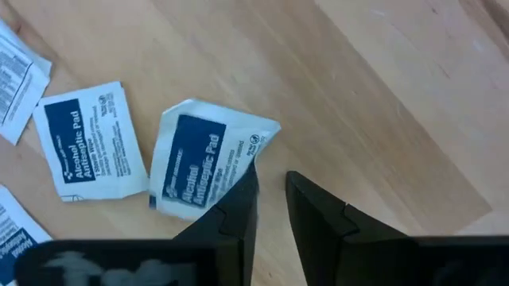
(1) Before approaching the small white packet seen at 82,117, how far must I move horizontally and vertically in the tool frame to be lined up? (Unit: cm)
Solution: 8.3 centimetres left, then 2.7 centimetres up
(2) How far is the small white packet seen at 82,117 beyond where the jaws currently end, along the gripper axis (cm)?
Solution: 0.9 centimetres
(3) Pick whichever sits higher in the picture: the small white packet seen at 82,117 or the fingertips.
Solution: the small white packet seen at 82,117
